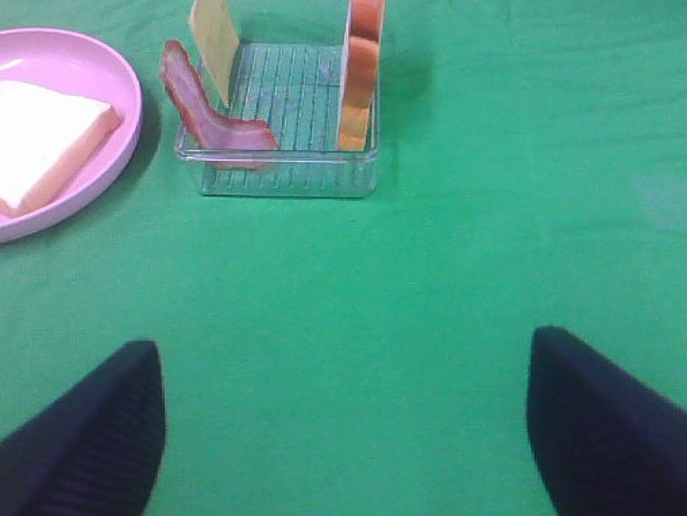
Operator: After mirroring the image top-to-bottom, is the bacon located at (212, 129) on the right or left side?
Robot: left
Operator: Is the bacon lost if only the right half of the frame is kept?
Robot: yes
